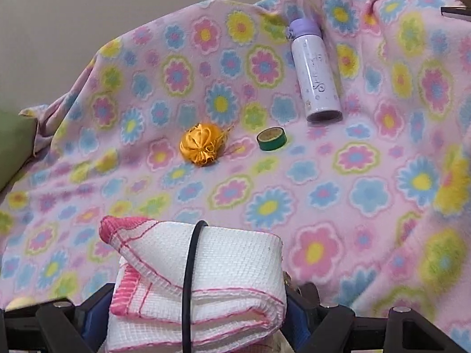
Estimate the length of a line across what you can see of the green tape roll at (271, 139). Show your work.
True span ≈ 4.6 cm
Opposite edges: (258, 143), (285, 134)
Span in the image = √((285 − 258)² + (143 − 134)²) = 28 px
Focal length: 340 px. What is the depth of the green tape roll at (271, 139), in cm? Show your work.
Depth = focal length × true span / span in the image = 340 × 4.6 / 28 = 55.9 cm
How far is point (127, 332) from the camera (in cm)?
10.1
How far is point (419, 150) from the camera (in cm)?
32.9
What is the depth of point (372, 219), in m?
0.315
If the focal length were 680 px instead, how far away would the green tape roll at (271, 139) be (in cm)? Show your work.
Depth = focal length × true span / span in the image = 680 × 4.6 / 28 = 111.7 cm
